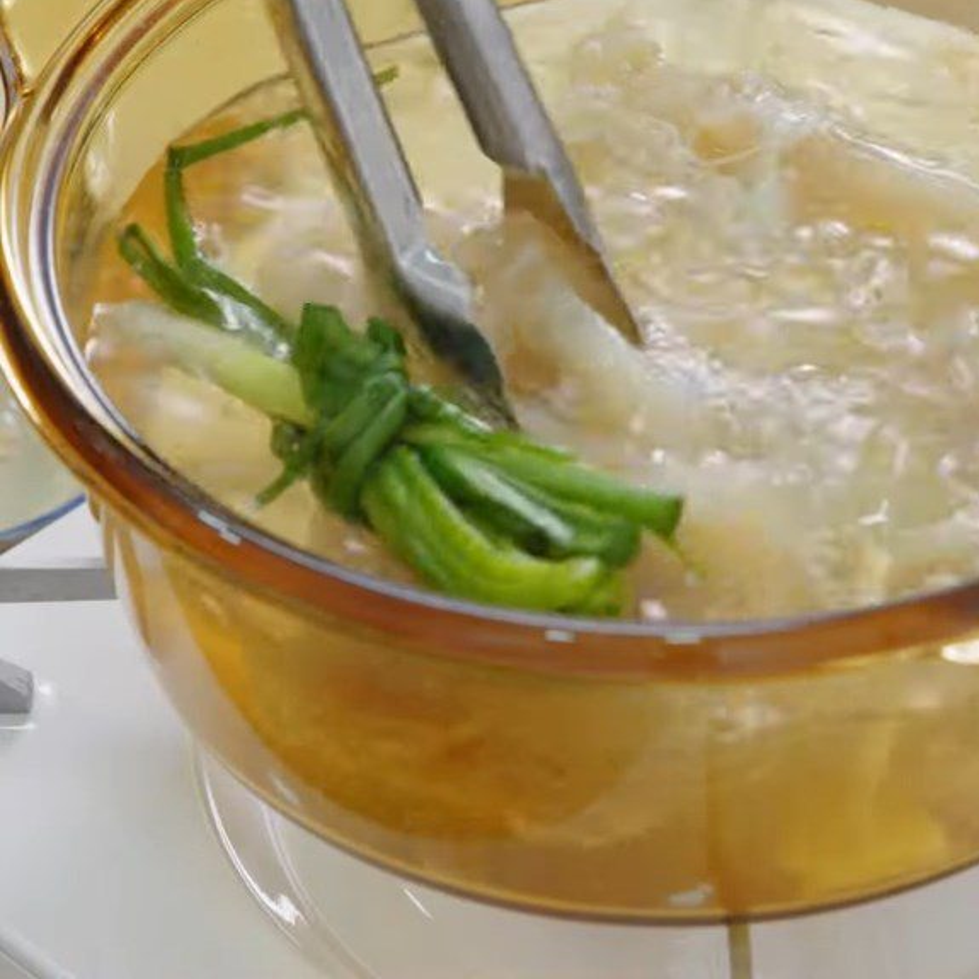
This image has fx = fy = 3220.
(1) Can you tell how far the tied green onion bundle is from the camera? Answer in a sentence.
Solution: I'd say 0.491 m.
